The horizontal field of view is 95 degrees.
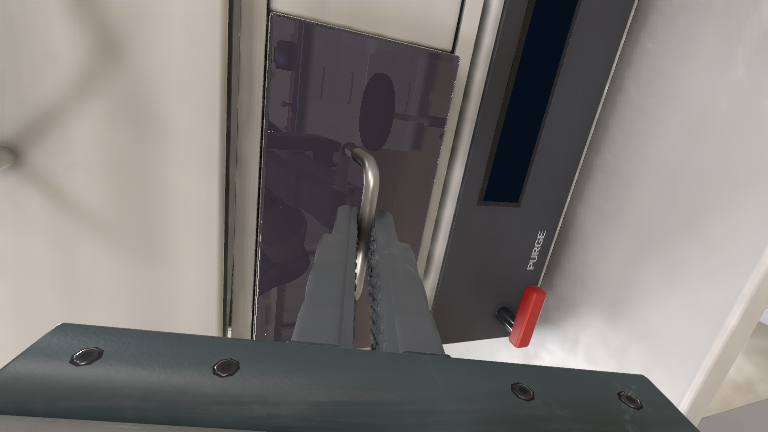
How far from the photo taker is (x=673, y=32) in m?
0.235

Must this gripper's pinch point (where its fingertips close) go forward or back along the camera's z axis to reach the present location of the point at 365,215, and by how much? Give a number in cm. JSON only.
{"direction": "back", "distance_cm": 2.5}

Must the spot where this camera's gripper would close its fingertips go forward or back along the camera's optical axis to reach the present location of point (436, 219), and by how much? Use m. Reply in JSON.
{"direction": "forward", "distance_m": 0.051}

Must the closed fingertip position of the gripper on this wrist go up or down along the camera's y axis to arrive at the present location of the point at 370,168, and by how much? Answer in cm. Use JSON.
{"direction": "up", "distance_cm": 3.0}

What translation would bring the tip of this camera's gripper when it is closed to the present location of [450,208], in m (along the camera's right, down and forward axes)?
(0.060, -0.012, 0.046)

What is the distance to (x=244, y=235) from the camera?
0.688 feet

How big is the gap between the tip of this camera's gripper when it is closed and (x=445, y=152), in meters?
0.077

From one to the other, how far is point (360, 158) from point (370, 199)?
24 mm

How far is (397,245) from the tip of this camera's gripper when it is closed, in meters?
0.052

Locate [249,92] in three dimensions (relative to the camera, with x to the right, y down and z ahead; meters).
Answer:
(-0.070, -0.064, 0.184)

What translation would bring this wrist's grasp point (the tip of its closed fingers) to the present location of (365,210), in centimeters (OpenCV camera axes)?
(0.3, -0.9, -2.6)

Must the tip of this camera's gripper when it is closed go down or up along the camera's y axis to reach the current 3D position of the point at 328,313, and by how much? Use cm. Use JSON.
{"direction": "down", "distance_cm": 2.2}

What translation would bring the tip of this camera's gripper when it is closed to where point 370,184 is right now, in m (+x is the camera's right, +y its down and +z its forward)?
(0.006, -0.022, -0.030)

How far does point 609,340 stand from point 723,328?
0.242ft

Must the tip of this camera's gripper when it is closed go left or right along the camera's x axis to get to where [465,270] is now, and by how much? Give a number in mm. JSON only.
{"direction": "right", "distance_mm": 76}

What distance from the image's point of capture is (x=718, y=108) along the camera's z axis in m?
0.211

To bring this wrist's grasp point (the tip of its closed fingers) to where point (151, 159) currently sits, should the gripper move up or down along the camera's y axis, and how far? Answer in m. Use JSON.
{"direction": "up", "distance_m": 0.033}

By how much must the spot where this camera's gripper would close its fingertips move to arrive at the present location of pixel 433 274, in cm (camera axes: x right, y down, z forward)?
(5.0, 3.8, 6.2)

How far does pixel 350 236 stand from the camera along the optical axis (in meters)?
0.161

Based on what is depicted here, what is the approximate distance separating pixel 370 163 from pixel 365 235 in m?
0.038
